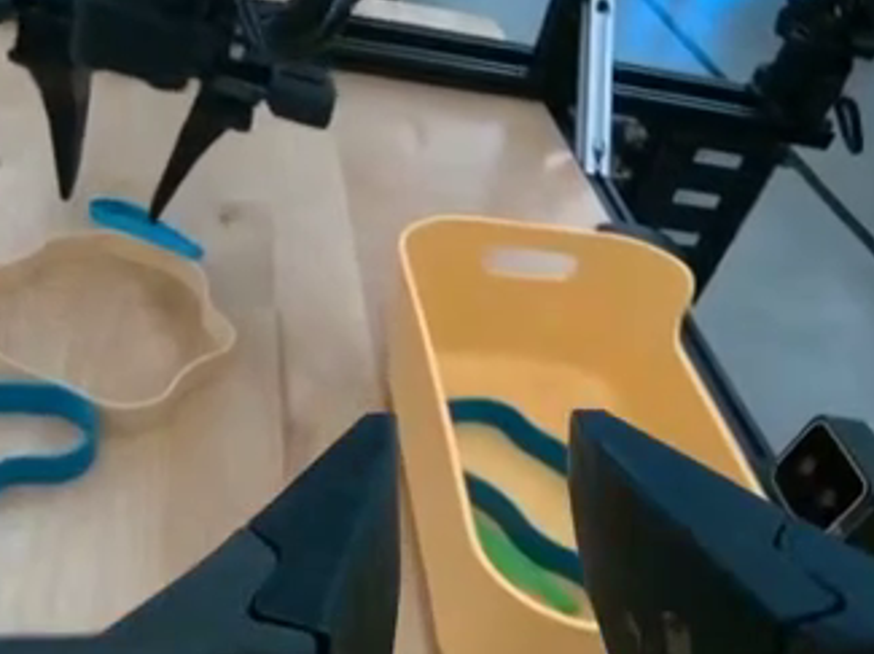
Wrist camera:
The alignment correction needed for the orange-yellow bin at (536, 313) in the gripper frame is 6 centimeters to the right and 10 centimeters down.
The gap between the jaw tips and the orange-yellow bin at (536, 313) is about 32 centimeters.
